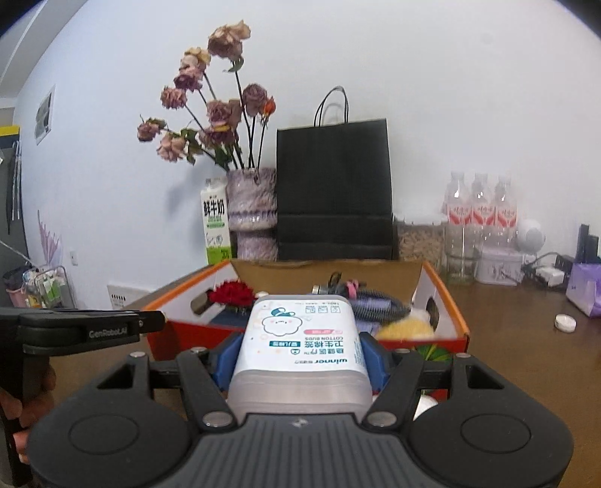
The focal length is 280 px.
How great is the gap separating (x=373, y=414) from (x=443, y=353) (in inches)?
6.97

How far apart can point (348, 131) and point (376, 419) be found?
0.58 m

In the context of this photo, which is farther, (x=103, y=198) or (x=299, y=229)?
(x=103, y=198)

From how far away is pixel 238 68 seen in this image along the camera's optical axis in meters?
0.41

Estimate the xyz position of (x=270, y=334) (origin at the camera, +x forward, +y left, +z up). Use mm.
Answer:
(118, 13, -27)

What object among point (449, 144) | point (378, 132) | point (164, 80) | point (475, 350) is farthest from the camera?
point (164, 80)

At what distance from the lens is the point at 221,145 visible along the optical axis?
61.8 cm

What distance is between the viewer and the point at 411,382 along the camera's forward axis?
0.07m

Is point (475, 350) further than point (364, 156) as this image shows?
No

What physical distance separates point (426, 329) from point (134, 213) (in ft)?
3.55

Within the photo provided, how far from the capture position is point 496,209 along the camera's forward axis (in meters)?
0.52

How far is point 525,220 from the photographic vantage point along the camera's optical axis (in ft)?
1.63

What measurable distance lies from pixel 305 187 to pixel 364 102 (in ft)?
0.90

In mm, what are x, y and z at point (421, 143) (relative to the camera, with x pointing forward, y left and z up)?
(570, -284, 303)

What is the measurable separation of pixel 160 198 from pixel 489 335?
99.7 centimetres

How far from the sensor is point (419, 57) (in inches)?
19.38

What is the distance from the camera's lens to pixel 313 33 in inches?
21.61

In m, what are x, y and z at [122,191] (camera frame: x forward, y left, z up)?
(0.933, 0.729, 0.325)

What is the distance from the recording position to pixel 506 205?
501mm

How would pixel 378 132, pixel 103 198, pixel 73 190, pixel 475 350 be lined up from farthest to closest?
pixel 73 190 > pixel 103 198 > pixel 378 132 > pixel 475 350

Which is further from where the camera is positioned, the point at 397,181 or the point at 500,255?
the point at 397,181

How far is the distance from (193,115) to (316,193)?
51.1cm

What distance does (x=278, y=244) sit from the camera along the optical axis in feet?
2.11
